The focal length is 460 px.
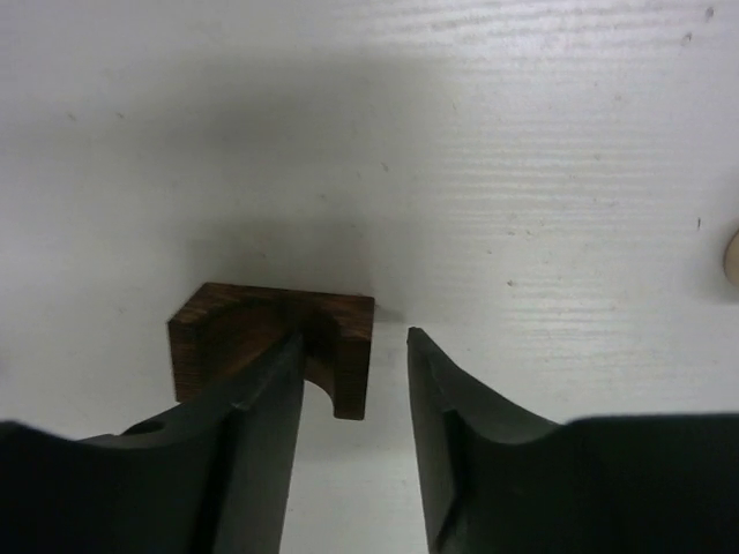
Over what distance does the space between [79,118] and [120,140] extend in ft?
0.044

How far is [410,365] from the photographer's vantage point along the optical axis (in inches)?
5.28

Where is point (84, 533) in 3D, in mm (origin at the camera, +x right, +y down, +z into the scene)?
(-26, 23, 41)

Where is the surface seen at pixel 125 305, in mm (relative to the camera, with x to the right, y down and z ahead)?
(-89, 9, 164)

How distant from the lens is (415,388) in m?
0.118

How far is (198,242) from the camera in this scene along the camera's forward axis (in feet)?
0.503

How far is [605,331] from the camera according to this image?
159mm

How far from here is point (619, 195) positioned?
141 millimetres

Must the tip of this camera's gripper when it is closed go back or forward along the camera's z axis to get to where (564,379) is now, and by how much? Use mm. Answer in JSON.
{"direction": "forward", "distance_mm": 19}

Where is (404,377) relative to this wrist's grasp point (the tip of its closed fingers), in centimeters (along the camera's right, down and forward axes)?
(1.8, 1.7, 2.2)

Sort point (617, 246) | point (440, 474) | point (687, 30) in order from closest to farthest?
1. point (440, 474)
2. point (687, 30)
3. point (617, 246)

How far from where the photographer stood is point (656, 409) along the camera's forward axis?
171 millimetres

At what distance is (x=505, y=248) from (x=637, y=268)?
45 millimetres

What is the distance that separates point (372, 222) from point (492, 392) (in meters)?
0.074

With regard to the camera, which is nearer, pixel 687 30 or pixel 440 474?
pixel 440 474

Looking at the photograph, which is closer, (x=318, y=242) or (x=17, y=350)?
(x=318, y=242)

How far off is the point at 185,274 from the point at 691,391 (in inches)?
7.42

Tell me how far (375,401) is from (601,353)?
3.31 inches

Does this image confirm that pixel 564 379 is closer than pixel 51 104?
No

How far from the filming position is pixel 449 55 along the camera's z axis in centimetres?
12.8

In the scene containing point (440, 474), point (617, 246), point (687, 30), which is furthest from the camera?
point (617, 246)

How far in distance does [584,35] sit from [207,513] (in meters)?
0.143

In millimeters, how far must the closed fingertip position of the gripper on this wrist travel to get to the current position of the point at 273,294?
32

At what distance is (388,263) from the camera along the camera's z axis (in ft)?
0.503

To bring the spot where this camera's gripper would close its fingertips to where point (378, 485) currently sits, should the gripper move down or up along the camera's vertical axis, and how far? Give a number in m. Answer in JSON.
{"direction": "down", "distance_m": 0.068}

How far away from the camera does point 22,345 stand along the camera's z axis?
17.3cm

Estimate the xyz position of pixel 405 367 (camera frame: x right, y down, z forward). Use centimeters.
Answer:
(1.3, 3.2, 16.9)
